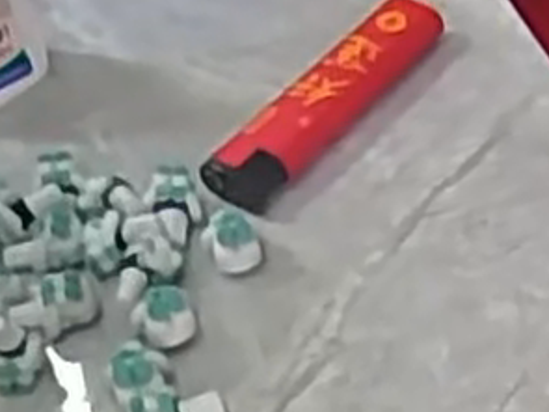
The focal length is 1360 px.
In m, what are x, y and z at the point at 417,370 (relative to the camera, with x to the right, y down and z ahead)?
(0.031, 0.035, 0.291)

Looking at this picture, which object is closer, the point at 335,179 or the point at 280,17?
the point at 335,179

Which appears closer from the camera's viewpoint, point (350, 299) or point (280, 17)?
point (350, 299)

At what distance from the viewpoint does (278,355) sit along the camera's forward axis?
0.301 metres

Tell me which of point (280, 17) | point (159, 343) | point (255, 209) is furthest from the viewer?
point (280, 17)

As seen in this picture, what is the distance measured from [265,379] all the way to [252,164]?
2.36 inches

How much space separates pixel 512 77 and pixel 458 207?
4.9 centimetres

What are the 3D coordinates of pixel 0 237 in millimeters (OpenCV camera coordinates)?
(-64, 8, 332)

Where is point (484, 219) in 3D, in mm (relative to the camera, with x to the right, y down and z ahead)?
(50, 3, 320)

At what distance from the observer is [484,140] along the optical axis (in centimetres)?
33.8

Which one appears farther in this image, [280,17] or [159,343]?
[280,17]

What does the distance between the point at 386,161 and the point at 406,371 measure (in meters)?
0.067

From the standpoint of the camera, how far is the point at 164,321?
300mm

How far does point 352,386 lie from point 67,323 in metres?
0.067

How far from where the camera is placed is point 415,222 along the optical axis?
322mm

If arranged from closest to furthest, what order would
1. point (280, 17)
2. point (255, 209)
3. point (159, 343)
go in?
point (159, 343) → point (255, 209) → point (280, 17)

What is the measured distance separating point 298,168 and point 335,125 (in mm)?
17

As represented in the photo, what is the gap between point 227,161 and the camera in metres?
0.335

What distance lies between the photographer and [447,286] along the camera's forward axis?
30.6cm

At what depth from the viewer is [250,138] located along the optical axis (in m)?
0.336

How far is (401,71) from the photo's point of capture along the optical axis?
35.8 centimetres

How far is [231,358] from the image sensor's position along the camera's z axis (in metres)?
0.302

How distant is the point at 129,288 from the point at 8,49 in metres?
0.092
